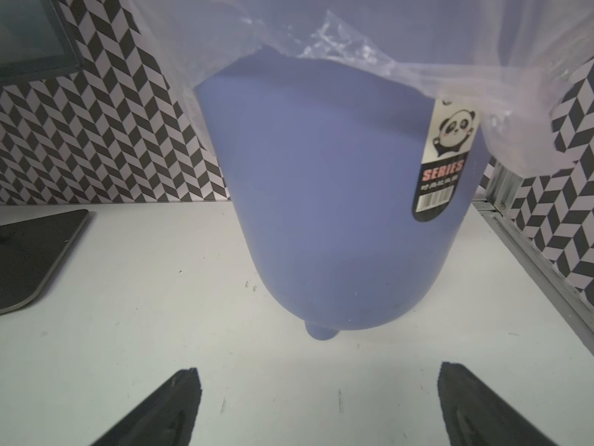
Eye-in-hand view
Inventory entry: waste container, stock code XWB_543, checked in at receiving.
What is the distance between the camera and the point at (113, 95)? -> 41.1 cm
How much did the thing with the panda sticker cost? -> I can't tell its price from this picture.
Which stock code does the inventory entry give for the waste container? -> XWB_543
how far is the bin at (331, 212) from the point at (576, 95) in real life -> 43.0 cm
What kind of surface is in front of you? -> It is a plain white surface with a few small marks on it.
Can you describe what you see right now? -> I see a blue-purple bin with a panda sticker and a clear plastic bag over its rim, above a white surface with a black-and-white geometric pattern behind it.
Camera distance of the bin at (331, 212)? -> 12.0 cm
